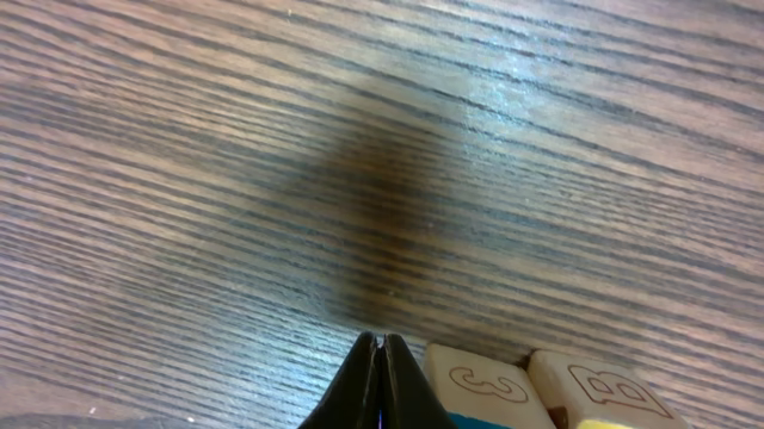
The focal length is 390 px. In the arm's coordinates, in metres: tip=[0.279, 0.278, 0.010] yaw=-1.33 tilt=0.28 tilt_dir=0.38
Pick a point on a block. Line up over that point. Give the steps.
Block: at (484, 391)
Spot straight below the gripper: (380, 323)
Error right in the picture ≈ 0.026 m
Error up in the picture ≈ -0.008 m
Picture right, in the arm's axes = (cos(yaw), sin(yaw)) = (cos(-1.33), sin(-1.33)) = (0.238, -0.971)
Picture up, in the arm's axes = (-sin(yaw), cos(yaw)) = (0.971, 0.238)
Move = error right × picture right + error up × picture up = 0.026 × (0.238, -0.971) + (-0.008) × (0.971, 0.238) = (-0.002, -0.027) m
Target = tip + move = (0.279, 0.278) + (-0.002, -0.027) = (0.277, 0.251) m
Length of the move = √((-0.002)² + (-0.027)²) = 0.027 m
Lined up already (within 0.02 m)? 0.027 ≥ 0.02, so no
